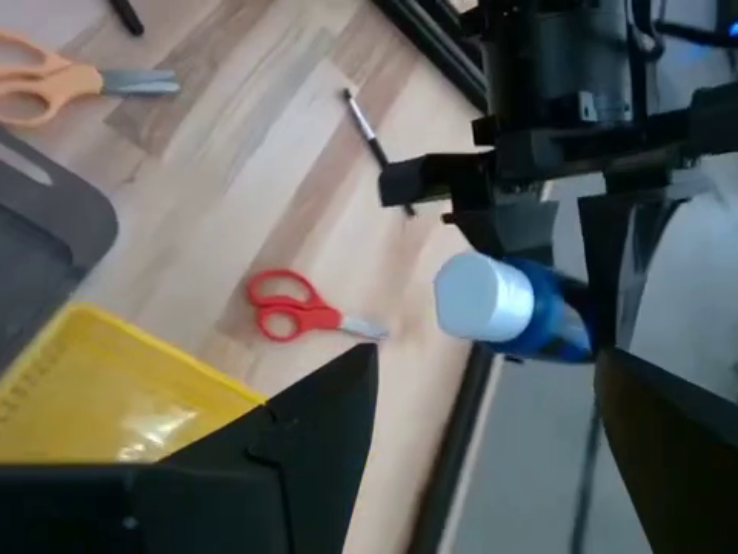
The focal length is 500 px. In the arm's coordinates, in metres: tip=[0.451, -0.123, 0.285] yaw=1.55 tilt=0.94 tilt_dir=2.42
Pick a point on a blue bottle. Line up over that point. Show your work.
Blue bottle: pixel (514, 307)
Going straight down, the gripper lands at: (153, 411)
Offset right in the picture ≈ 0.034 m
Offset up in the picture ≈ 0.023 m
Picture right, in the arm's axes = (cos(yaw), sin(yaw)) = (cos(1.55), sin(1.55)) = (0.021, 1.000)
Picture up, in the arm's axes = (-sin(yaw), cos(yaw)) = (-1.000, 0.021)
Move = offset right * picture right + offset up * picture up = 0.034 * (0.021, 1.000) + 0.023 * (-1.000, 0.021) = (-0.022, 0.034) m
Target = tip + move = (0.451, -0.123) + (-0.022, 0.034) = (0.429, -0.089) m
Distance to move = sqrt((-0.022)^2 + 0.034^2) = 0.040 m
Lined up before the move (within 0.02 m)? 0.040 >= 0.02, so no
